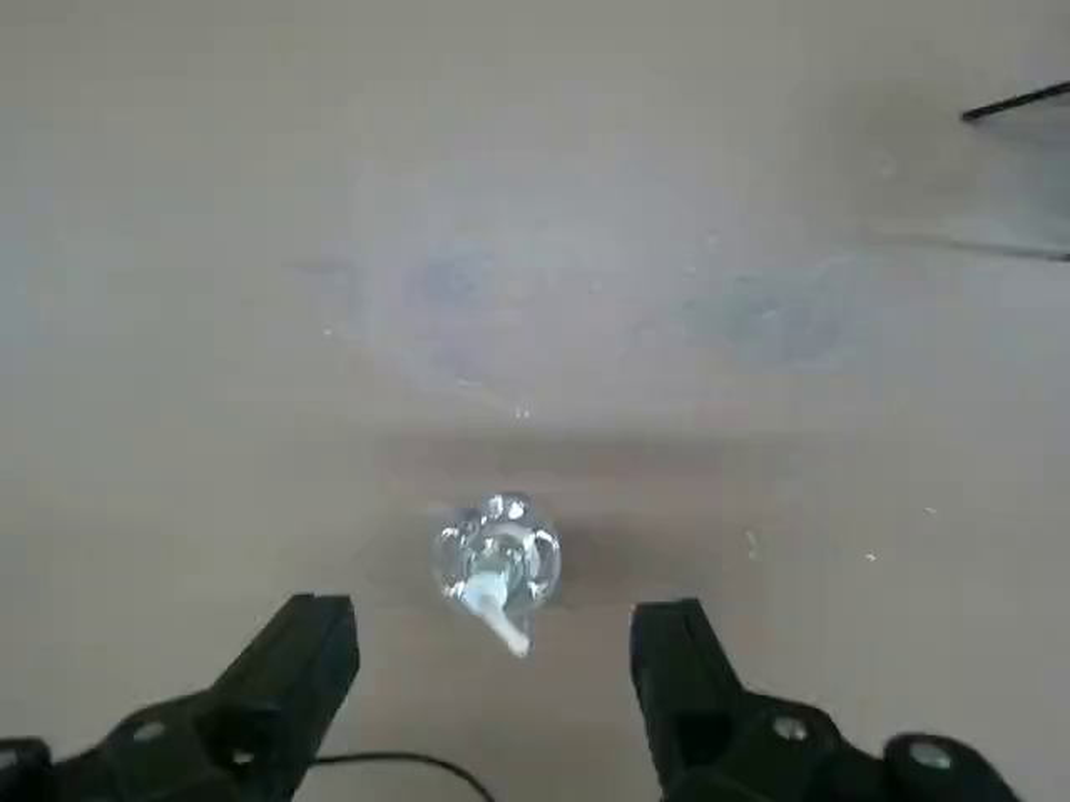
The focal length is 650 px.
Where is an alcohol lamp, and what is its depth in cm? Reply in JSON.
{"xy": [495, 543], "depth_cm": 41.2}
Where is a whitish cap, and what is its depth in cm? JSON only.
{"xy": [495, 605], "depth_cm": 33.2}
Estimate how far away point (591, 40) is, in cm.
40.7
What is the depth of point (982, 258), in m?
0.415
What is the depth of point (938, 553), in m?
0.431
